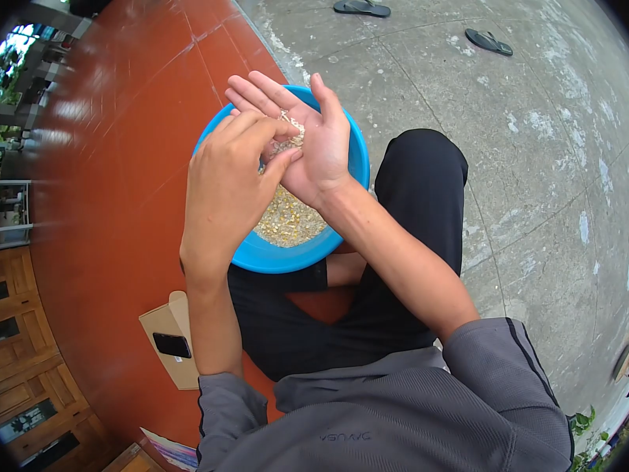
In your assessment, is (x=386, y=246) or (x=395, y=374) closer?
(x=386, y=246)

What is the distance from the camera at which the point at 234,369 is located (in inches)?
12.68

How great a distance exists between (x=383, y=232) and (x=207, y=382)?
0.32 meters

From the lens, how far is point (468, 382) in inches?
7.34

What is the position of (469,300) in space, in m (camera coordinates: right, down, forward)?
(0.215, 0.088, 0.275)

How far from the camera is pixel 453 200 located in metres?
0.29

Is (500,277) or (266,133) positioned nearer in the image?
(266,133)

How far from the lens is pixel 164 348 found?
622 millimetres

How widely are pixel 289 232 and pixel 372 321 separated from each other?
0.27m

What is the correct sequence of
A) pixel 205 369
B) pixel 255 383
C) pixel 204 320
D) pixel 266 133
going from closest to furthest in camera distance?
pixel 266 133 → pixel 204 320 → pixel 205 369 → pixel 255 383

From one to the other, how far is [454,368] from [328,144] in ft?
0.98

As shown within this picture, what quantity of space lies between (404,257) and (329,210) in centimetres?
10.4

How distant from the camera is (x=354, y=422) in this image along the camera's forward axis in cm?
20.7

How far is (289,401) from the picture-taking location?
1.405ft

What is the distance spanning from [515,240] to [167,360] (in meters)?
1.37

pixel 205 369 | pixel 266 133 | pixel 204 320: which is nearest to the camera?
pixel 266 133

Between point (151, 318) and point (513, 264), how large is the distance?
1436mm

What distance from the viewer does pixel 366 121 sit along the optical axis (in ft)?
2.61

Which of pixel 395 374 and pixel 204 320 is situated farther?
pixel 395 374

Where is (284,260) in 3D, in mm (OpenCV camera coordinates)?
(-57, 46, 455)

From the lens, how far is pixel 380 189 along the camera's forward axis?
1.164 feet

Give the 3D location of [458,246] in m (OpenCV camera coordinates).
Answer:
(0.216, 0.014, 0.317)

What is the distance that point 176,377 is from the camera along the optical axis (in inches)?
25.01
